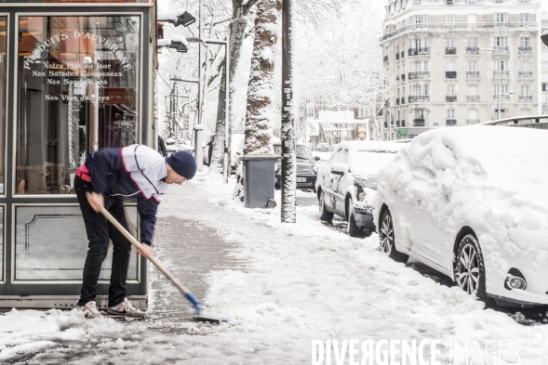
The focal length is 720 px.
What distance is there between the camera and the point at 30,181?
6318mm

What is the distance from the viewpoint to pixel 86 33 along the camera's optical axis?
20.9 feet

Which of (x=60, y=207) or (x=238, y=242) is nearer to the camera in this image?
(x=60, y=207)

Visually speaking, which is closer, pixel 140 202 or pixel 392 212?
pixel 140 202

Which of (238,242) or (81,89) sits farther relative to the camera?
(238,242)

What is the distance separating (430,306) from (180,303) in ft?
7.39

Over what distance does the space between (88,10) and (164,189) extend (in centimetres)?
175

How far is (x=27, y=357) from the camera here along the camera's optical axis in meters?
4.85

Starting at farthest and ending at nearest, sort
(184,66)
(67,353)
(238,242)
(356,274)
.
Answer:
(184,66) > (238,242) > (356,274) > (67,353)

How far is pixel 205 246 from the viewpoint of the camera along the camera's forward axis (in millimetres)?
10329

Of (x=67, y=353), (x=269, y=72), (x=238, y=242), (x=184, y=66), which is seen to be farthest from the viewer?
(x=184, y=66)

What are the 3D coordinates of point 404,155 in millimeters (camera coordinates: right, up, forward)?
(1664, 345, 9257)

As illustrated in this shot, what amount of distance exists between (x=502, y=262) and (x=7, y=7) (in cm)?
473

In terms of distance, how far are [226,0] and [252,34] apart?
403cm

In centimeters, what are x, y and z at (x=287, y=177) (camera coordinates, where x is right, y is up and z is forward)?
(24, 9, 1341)

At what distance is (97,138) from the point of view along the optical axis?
6.52 metres

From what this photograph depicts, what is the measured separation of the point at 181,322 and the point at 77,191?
1.35 m

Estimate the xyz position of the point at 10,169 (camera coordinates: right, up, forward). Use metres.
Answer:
(-2.28, 0.11, 6.26)

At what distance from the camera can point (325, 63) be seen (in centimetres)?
6886

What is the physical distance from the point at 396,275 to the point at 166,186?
339cm

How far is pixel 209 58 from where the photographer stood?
46.8 metres

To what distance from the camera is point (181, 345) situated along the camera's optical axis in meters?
5.21

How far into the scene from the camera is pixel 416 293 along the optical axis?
6926mm
